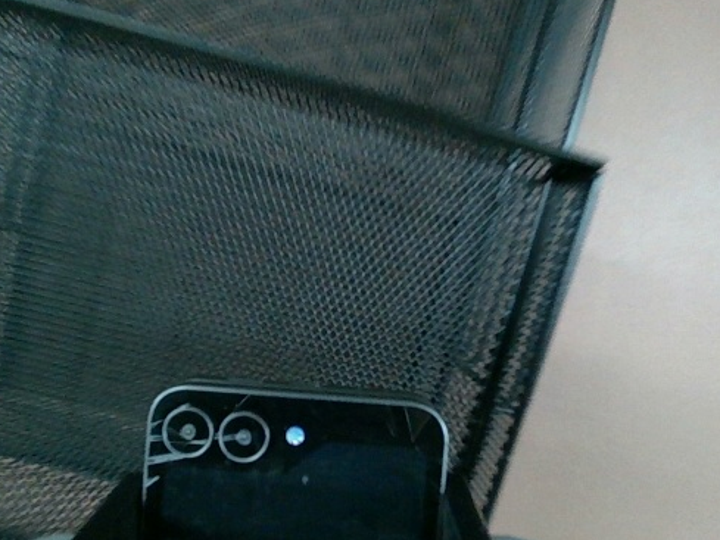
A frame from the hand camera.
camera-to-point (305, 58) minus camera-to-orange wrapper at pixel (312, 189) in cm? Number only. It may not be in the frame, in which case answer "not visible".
not visible

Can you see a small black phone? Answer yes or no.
yes

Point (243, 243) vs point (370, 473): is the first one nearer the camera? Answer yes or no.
no

